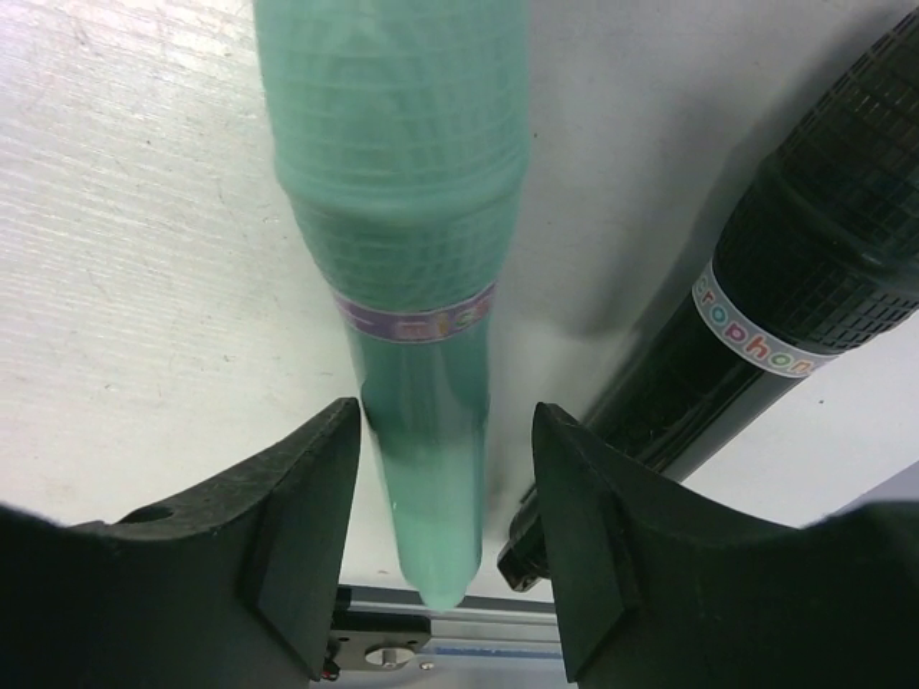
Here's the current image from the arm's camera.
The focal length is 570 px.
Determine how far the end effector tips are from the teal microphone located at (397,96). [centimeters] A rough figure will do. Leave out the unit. 9
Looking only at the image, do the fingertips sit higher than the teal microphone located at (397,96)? no
